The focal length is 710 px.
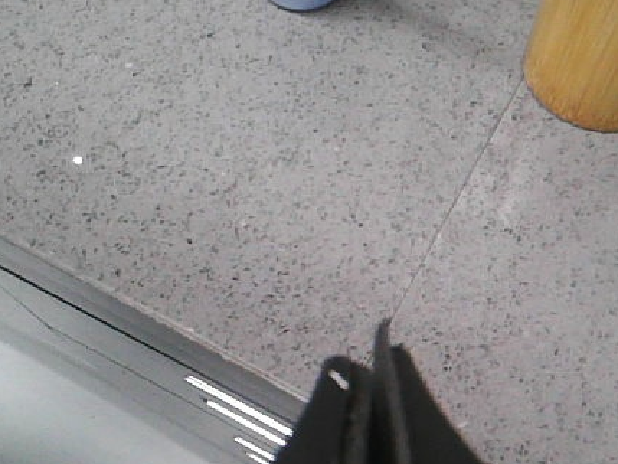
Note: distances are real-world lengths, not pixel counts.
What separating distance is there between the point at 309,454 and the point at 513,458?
0.748ft

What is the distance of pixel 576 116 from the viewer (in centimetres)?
34.9

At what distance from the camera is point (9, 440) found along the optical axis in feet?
3.621

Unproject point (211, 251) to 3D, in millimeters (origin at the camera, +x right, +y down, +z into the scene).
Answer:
(-46, 9, 337)

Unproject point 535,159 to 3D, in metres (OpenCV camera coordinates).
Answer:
(0.114, -0.037, 0.350)

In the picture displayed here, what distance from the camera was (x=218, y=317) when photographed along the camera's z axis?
1.056ft

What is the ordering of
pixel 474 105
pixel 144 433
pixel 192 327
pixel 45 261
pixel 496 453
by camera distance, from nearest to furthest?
pixel 496 453 < pixel 192 327 < pixel 45 261 < pixel 474 105 < pixel 144 433

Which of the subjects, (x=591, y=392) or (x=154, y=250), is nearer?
(x=591, y=392)

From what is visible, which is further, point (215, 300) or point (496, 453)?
point (215, 300)

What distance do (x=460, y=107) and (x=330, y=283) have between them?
12.0 cm

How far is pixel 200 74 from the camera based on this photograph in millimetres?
386

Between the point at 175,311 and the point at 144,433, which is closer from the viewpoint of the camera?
the point at 175,311

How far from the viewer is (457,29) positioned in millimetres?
391

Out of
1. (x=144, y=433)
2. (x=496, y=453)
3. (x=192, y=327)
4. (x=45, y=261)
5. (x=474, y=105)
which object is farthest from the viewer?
(x=144, y=433)

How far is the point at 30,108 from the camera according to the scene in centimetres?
38.2

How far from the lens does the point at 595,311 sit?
1.022 feet

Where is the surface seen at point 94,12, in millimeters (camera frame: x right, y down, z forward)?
(-121, -125, 411)

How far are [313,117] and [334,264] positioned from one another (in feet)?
0.279

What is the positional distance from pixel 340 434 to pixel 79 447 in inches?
43.27

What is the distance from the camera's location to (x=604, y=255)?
32.3 cm

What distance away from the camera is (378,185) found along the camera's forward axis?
348 millimetres

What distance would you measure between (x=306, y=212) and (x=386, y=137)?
5.9 centimetres

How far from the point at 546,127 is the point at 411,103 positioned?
0.233 ft
